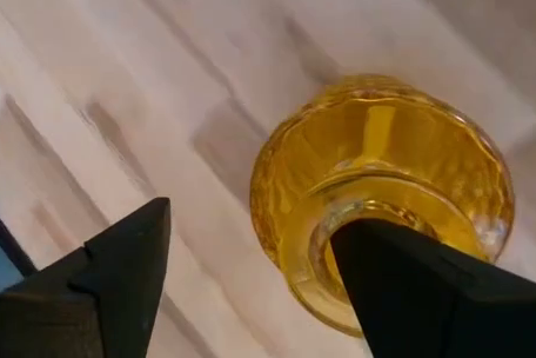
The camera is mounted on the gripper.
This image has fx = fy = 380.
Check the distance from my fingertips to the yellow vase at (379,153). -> The yellow vase at (379,153) is 37 millimetres away.
